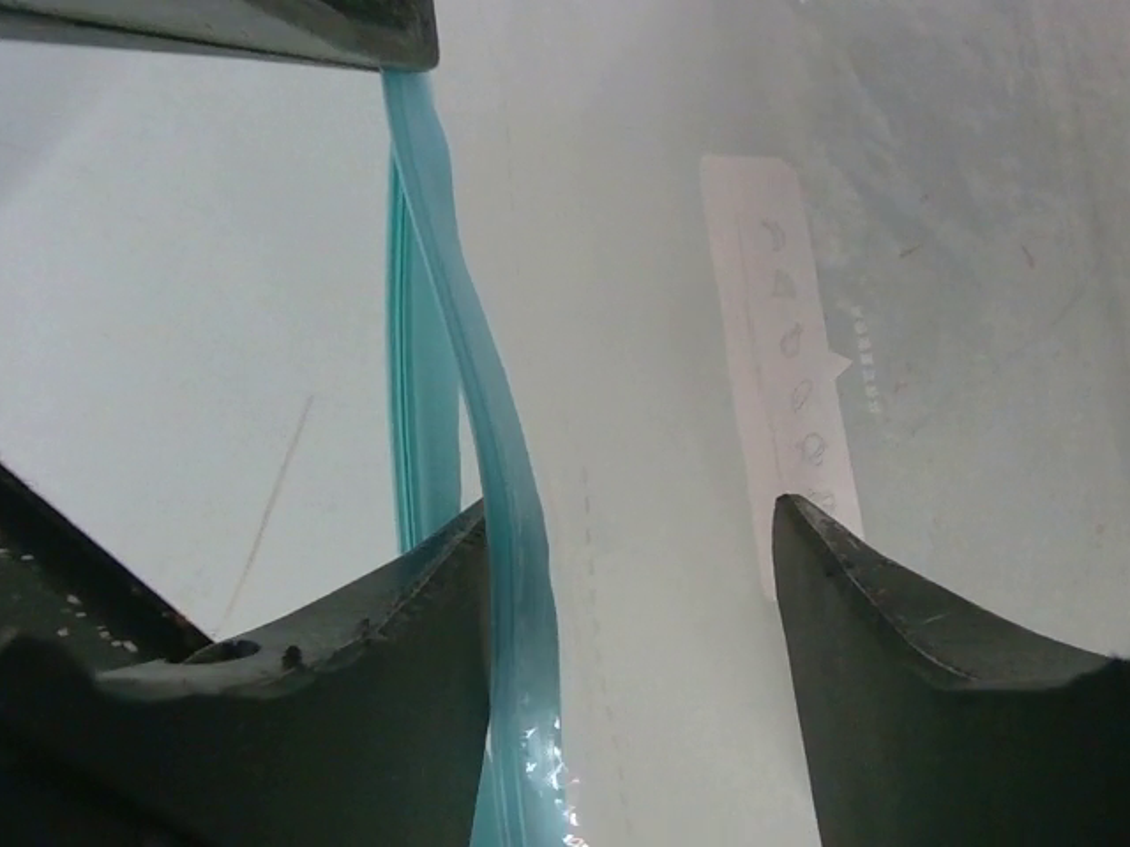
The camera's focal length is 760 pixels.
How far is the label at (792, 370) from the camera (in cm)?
22.6
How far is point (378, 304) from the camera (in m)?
0.22
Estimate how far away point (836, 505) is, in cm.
22.4
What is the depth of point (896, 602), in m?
0.09
